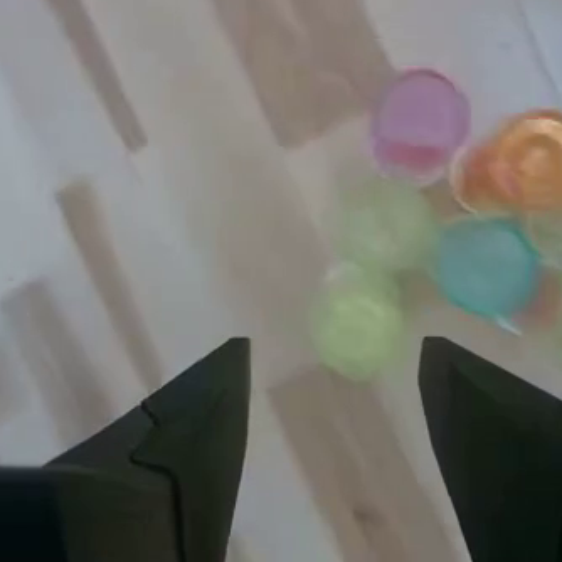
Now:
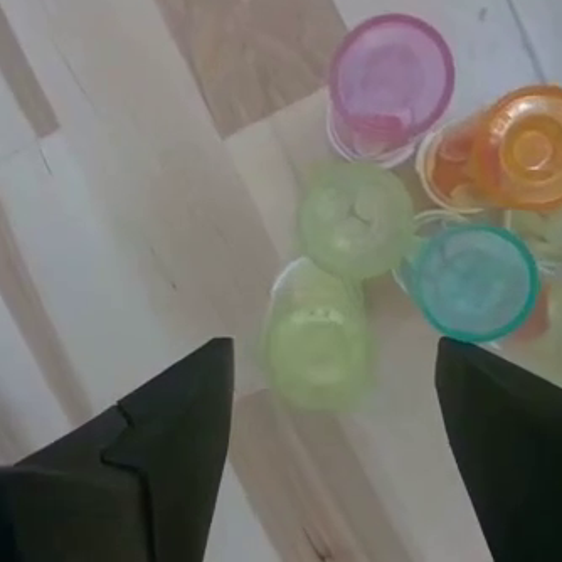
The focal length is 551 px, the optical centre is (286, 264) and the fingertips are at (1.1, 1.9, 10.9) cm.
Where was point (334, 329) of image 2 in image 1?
[372, 313]
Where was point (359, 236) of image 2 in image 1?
[389, 240]
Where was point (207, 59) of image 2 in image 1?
[270, 82]
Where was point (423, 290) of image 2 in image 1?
[448, 278]
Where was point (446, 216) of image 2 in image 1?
[474, 225]
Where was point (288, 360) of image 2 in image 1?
[334, 340]
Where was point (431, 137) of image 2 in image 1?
[460, 153]
